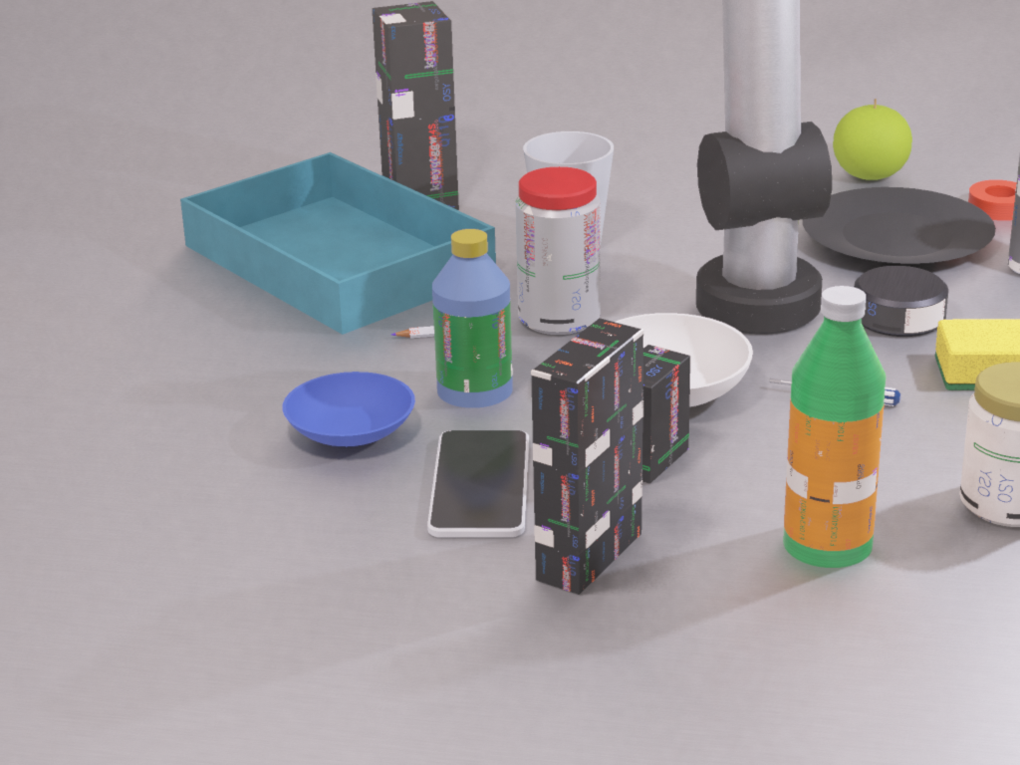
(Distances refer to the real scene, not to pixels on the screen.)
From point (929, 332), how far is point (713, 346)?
20.8 centimetres

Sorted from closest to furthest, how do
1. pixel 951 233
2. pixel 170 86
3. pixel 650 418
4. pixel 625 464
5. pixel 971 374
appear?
pixel 625 464 → pixel 650 418 → pixel 971 374 → pixel 951 233 → pixel 170 86

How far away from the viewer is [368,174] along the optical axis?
195.7 centimetres

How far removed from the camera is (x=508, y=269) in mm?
1859

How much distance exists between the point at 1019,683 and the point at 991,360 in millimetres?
412

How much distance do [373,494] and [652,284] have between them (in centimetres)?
44.7

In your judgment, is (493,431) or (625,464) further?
(493,431)

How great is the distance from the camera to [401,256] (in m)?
1.885

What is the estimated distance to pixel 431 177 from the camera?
1.965 meters

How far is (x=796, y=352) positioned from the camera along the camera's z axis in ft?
5.548

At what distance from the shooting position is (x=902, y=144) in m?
1.997

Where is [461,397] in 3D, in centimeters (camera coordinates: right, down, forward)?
(-4.1, 1.3, 161.3)

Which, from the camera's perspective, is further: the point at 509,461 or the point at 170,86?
the point at 170,86

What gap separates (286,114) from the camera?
2.261 meters

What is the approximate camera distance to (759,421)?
158.2cm

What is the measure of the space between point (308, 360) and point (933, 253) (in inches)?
24.54

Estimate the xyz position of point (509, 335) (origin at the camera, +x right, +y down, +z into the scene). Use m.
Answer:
(0.000, -0.040, 1.608)
